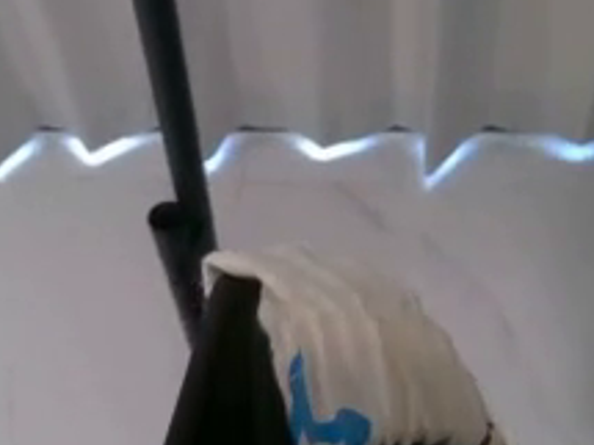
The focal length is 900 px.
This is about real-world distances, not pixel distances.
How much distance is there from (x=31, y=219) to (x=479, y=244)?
0.753 meters

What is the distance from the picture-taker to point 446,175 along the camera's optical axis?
5.080 ft

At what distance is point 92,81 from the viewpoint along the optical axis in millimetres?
1563

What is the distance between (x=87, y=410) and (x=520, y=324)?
0.657 meters

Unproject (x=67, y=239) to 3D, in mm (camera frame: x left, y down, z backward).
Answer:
(393, 30, -1505)

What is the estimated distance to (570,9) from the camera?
4.615 feet

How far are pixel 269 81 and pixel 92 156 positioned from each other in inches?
13.77

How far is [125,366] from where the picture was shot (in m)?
1.343

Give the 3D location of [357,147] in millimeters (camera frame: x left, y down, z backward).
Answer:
(-100, -125, -1600)

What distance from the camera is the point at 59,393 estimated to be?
4.324 feet

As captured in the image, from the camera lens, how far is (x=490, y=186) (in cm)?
152.8

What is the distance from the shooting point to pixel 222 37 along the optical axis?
1477 mm

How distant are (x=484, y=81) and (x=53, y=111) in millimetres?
759

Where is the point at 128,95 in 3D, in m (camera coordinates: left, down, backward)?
(0.302, -0.222, -1.594)

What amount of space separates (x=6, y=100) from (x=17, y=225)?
0.238m

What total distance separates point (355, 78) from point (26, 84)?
1.919ft

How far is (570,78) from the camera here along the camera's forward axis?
4.957 feet

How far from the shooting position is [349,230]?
1.488 meters
